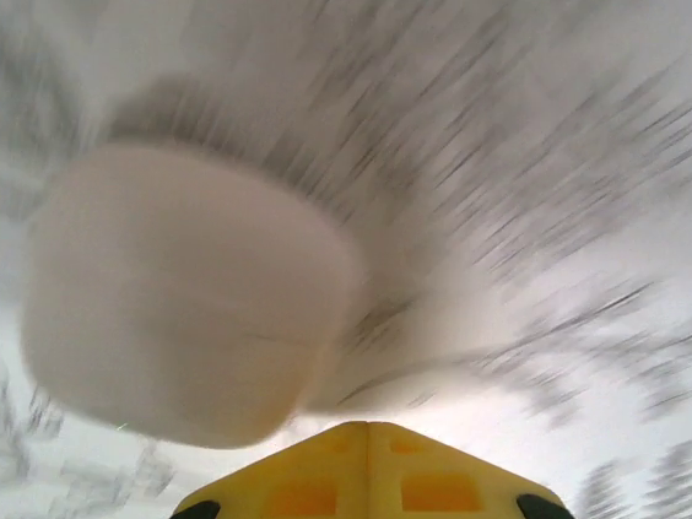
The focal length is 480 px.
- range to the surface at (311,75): 2.8 inches.
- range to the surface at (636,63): 2.8 inches.
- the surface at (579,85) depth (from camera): 2.9 inches.
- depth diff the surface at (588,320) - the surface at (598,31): 0.9 inches.
